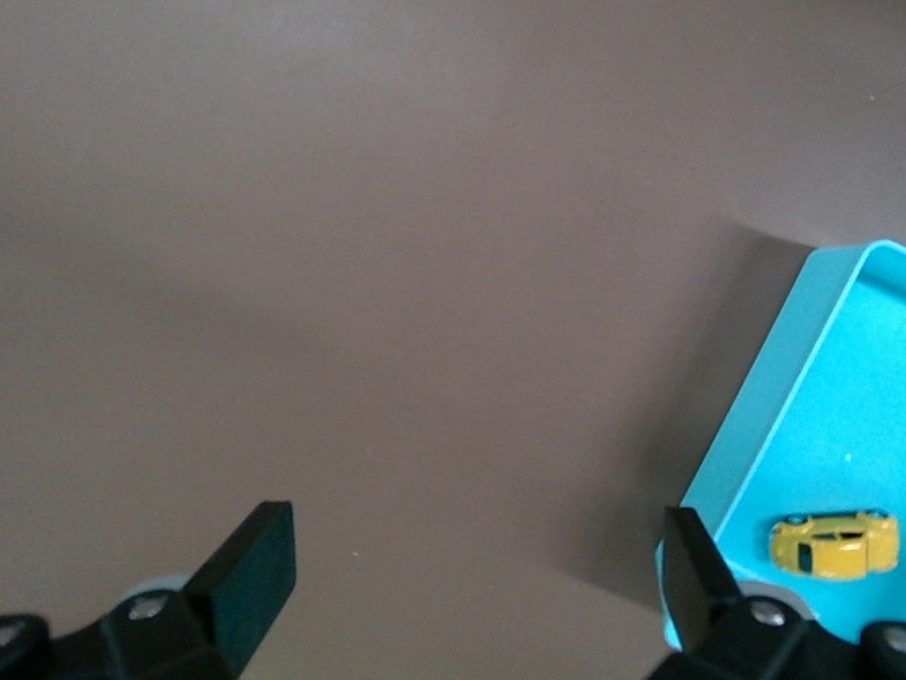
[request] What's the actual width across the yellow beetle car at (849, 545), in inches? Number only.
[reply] 2.0
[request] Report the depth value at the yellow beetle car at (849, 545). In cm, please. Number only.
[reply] 50.5
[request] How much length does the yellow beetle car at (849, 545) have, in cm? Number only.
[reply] 10.1
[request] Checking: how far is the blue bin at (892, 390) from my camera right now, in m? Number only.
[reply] 0.525
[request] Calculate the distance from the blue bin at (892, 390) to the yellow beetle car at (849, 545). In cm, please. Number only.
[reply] 13.2
